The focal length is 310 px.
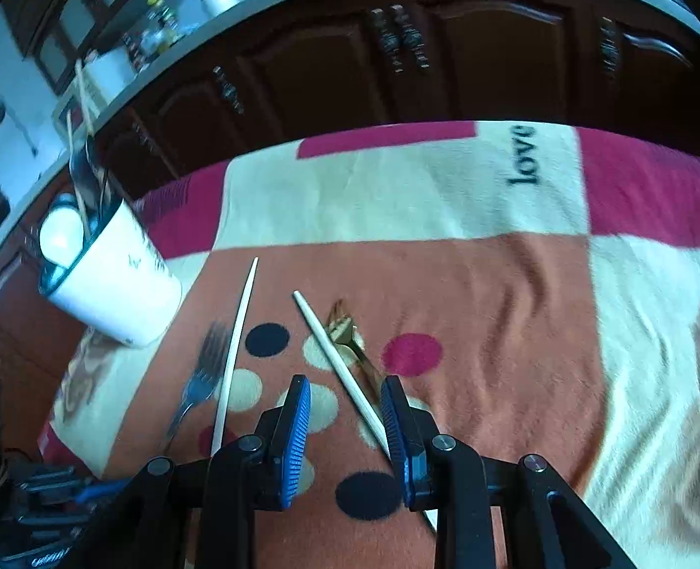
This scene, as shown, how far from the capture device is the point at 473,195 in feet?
0.69

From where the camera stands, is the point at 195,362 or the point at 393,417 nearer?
the point at 393,417

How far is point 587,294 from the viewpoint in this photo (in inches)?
5.98

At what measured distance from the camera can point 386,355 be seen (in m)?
0.17

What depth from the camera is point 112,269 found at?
0.630ft

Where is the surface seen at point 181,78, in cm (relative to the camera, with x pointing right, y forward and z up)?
(-42.9, 57.6, 55.2)

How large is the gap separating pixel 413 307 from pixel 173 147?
958 millimetres

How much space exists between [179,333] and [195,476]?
0.696ft

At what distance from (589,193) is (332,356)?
0.22 metres

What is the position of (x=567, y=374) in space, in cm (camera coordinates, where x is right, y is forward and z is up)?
(12.0, 13.2, -4.6)

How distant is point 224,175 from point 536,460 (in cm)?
35.3

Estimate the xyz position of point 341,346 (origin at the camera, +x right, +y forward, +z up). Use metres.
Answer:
(-0.005, 0.187, -0.039)

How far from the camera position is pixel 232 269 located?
0.888ft

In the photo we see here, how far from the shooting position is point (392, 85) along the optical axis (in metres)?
0.53

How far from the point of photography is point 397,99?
556 mm

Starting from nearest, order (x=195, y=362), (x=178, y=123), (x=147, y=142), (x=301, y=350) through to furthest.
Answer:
(x=301, y=350), (x=195, y=362), (x=178, y=123), (x=147, y=142)

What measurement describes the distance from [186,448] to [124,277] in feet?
0.48

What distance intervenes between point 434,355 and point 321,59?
0.63 meters

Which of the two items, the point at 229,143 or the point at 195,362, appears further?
the point at 229,143

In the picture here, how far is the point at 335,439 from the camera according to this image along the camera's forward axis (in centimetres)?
15.1

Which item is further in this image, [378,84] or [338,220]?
[378,84]

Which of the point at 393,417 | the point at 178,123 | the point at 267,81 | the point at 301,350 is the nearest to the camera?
the point at 393,417

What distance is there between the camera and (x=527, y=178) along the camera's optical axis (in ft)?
0.62
